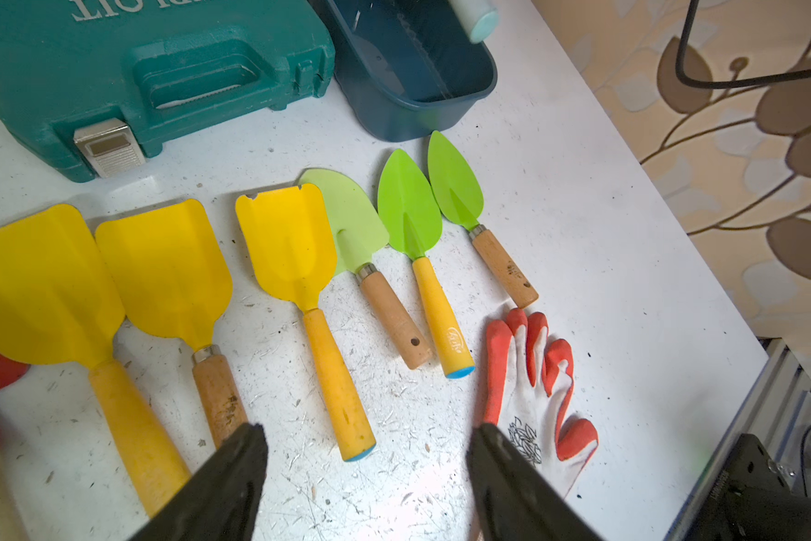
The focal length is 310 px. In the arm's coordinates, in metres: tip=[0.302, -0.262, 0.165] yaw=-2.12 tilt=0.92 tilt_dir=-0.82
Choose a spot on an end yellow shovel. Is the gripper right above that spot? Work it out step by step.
End yellow shovel: at (27, 281)
Where the gripper would land: (299, 419)
Gap right in the image ≈ -0.178 m
Gap up in the image ≈ 0.076 m
Image right, in the arm's axes = (cos(yaw), sin(yaw)) = (cos(-2.12), sin(-2.12)) = (-0.522, -0.853)
Image up, in the arm's axes = (-sin(yaw), cos(yaw)) = (0.853, -0.522)
Move = gap right × image right + gap up × image up = -0.178 × (-0.522, -0.853) + 0.076 × (0.853, -0.522) = (0.158, 0.112) m
Target = tip + move = (0.302, -0.262) + (0.158, 0.112) = (0.460, -0.150) m
Length of the move = √(0.158² + 0.112²) = 0.194 m
Lined up (within 0.02 m)? 0.194 ≥ 0.02, so no
